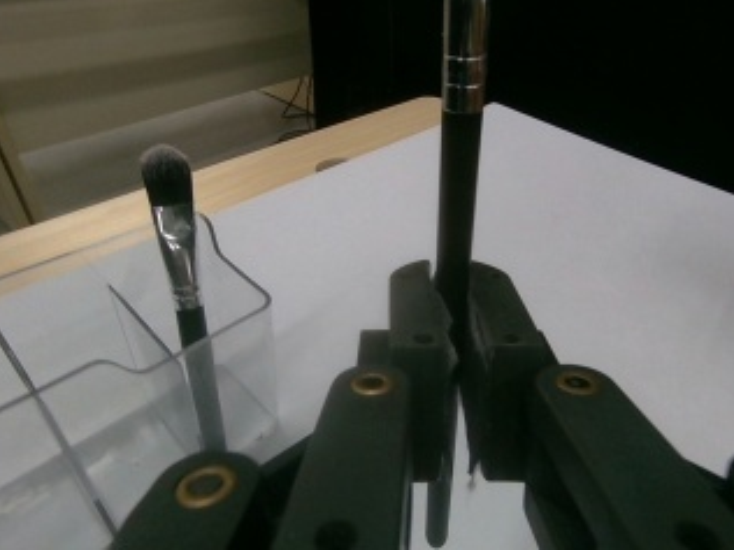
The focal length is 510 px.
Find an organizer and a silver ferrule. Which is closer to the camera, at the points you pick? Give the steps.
Organizer: at (49, 416), depth ~ 15.0 cm
Silver ferrule: at (173, 216), depth ~ 21.0 cm
Comparison: 15.0 < 21.0
Answer: organizer
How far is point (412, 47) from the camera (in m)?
1.383
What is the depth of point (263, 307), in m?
0.202
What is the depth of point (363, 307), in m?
0.331
